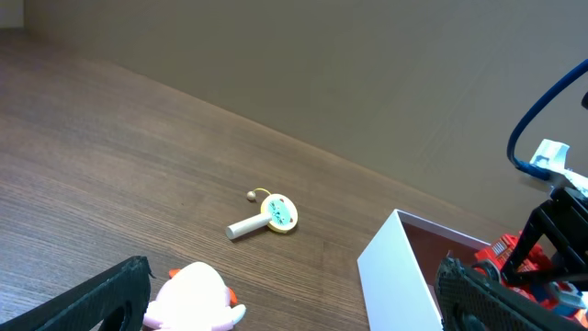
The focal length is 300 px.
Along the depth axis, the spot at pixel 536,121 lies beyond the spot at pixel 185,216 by two hundred thirty-eight millimetres.
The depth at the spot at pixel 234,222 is three hundred fifty-one millimetres.
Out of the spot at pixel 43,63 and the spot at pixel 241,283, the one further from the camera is the spot at pixel 43,63.
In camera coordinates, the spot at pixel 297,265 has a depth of three hundred thirty-two millimetres.
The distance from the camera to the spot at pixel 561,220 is two hundred fifty-six millimetres.
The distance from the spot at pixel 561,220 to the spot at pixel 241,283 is two hundred ninety-two millimetres.
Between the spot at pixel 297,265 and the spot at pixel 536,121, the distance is five hundred fifty millimetres.
